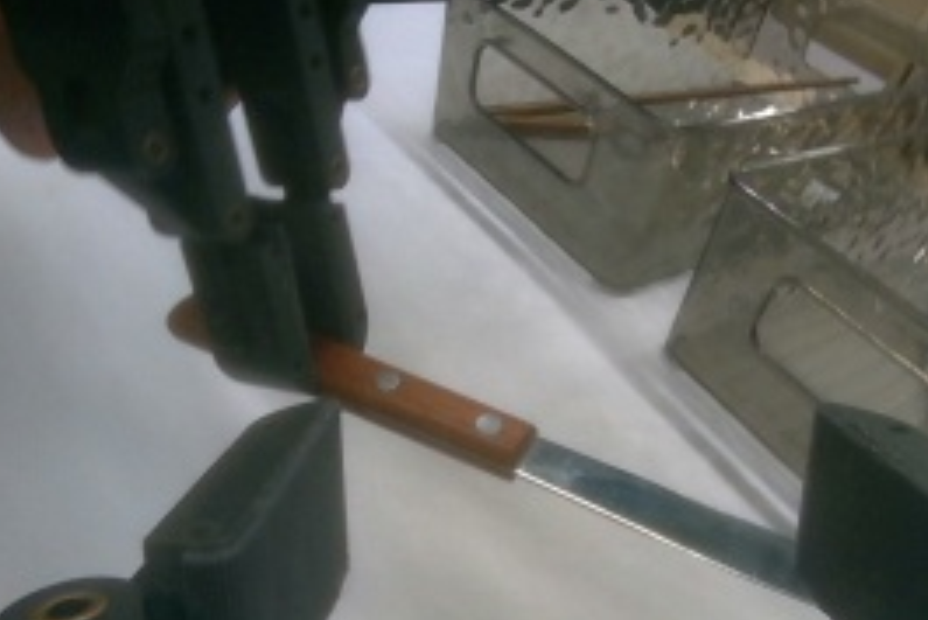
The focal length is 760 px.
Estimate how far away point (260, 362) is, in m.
0.172
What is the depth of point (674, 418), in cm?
27.7
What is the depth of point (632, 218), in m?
0.298
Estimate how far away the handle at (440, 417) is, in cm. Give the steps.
Actual size ≈ 5.4 cm
Endpoints: (317, 364), (523, 453)
Apparent size = √((523 − 317)² + (453 − 364)²) = 224 px
Distance = focal length × actual size ÷ apparent size = 760 × 5.4 ÷ 224 = 18.3 cm
